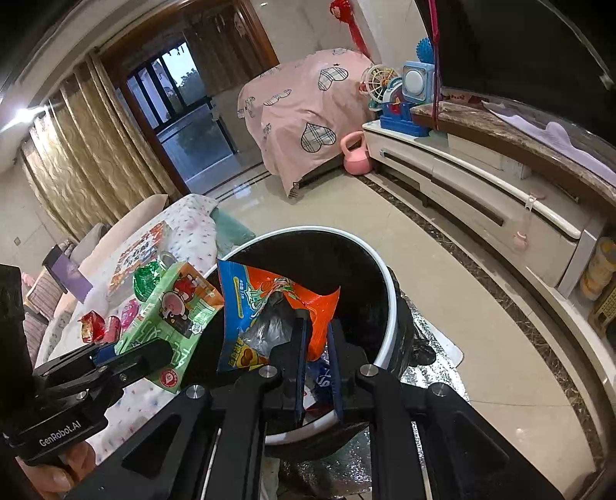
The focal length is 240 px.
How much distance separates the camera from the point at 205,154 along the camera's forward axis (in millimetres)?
3123

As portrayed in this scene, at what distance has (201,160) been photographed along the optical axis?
10.350 ft

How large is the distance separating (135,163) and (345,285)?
2.379m

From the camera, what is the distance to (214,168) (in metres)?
2.946

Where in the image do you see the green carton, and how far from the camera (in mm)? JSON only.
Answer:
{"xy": [173, 315], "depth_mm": 120}

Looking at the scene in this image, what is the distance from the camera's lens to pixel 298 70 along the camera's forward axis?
1.179 meters

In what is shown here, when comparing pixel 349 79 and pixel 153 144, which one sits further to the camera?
pixel 153 144

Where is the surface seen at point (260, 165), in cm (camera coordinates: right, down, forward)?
(-51.2, -97.9, 219.4)

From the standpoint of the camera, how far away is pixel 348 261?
205mm

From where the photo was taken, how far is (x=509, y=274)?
1.851ft

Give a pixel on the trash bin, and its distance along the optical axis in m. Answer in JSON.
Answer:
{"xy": [389, 308], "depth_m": 0.137}

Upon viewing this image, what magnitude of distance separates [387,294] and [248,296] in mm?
87

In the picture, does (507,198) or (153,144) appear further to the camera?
(153,144)

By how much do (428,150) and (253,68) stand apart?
3.129 meters

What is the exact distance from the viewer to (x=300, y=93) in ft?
3.665

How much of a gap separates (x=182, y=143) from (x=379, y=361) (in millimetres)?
3912

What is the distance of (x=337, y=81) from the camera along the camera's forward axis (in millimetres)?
996

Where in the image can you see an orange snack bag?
[270,308]

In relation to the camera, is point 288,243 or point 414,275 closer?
point 288,243

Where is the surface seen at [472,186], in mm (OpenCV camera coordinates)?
(482, -231, 566)
